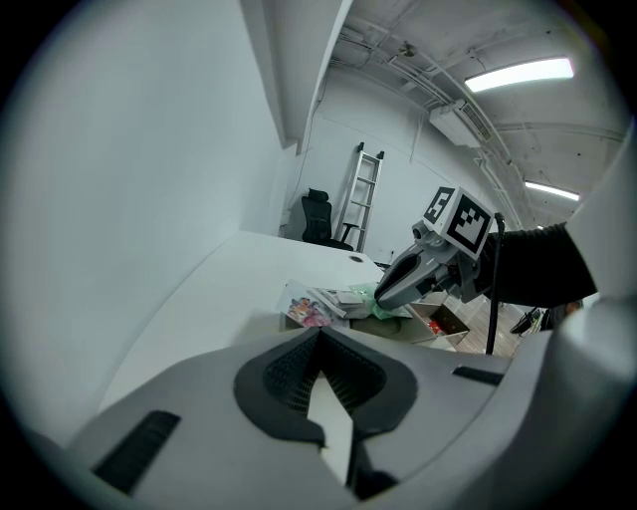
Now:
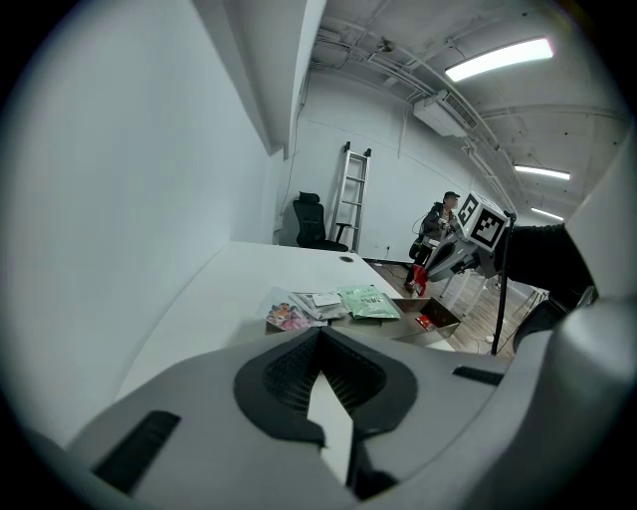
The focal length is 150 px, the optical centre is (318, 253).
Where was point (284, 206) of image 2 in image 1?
[292, 202]
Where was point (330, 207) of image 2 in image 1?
[339, 207]
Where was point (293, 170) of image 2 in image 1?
[304, 166]
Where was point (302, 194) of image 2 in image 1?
[311, 191]
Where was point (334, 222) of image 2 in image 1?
[341, 222]
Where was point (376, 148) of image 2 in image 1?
[389, 152]
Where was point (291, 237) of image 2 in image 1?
[296, 233]
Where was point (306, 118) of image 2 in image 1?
[321, 115]
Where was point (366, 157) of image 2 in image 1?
[379, 160]
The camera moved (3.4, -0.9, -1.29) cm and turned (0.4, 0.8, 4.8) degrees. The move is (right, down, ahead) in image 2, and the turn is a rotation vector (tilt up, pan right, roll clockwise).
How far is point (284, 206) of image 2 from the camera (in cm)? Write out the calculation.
Match in image 1: (292, 202)
Lens distortion: small
Without the rotation = (292, 202) rotated by (-0.4, -0.8, -4.8) degrees = (286, 205)
Disparity in x = 286 - 284 = 2 px, too small to triangulate
Depth ~ 214.0 cm
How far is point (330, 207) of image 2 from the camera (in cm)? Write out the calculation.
Match in image 1: (339, 207)
Lens distortion: small
Without the rotation = (339, 207) rotated by (-0.4, -0.8, -4.8) degrees = (333, 207)
Disparity in x = 333 - 330 = 3 px, too small to triangulate
Depth ~ 229.8 cm
